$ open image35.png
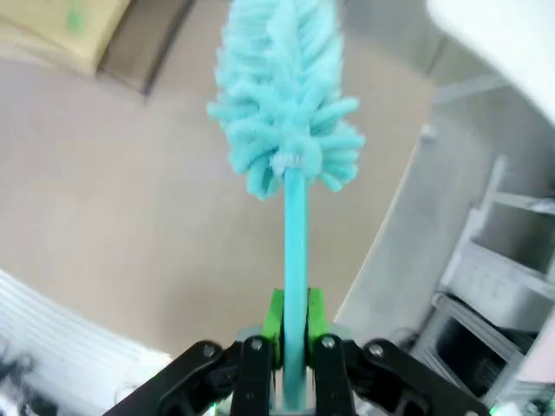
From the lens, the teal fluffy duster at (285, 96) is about 5.0in away.
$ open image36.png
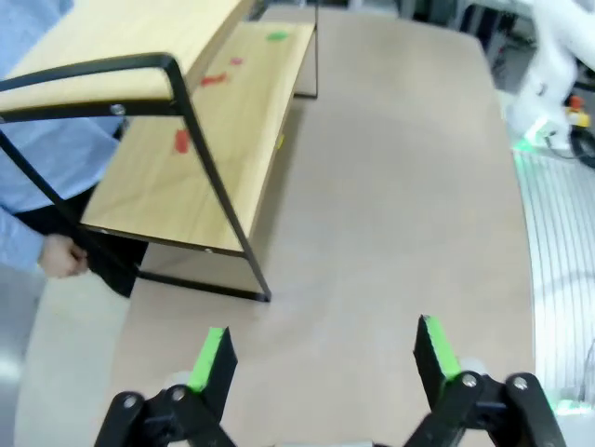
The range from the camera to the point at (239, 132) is 14.1in.
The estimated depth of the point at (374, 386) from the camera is 15.2in.
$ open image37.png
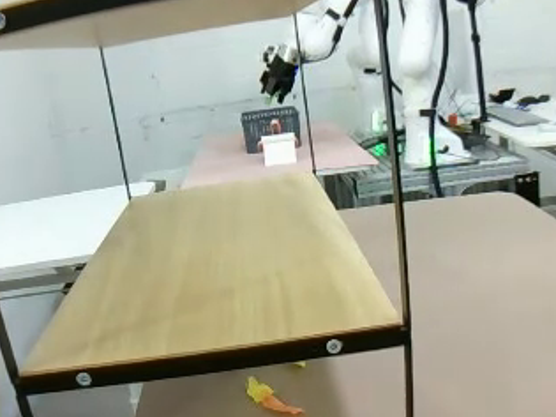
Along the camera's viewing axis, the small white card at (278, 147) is 82.0in out.
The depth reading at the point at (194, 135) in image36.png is 6.3in.
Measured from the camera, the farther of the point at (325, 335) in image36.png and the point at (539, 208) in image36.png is the point at (539, 208) in image36.png.
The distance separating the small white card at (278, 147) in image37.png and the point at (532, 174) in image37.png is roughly 33.3in.
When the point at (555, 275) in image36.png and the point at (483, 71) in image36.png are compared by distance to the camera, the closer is the point at (555, 275) in image36.png.
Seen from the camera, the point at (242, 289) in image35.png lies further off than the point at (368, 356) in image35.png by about 14.8in.
